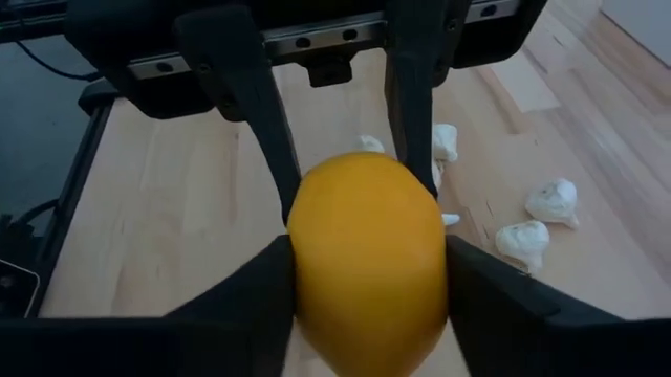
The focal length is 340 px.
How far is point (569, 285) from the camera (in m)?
0.23
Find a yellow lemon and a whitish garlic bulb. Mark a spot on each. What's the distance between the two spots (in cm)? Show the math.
Yellow lemon: at (364, 226), depth ≈ 8.8 cm
Whitish garlic bulb: at (550, 204), depth ≈ 24.0 cm
Gap across the image ≈ 14.4 cm
Depth gap = 24.0 − 8.8 = 15.2 cm
Straight-line distance = √(gap across the image² + depth gap²) = √(14.4² + 15.2²) = 20.9 cm
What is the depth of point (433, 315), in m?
0.09
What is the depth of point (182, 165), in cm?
32.4
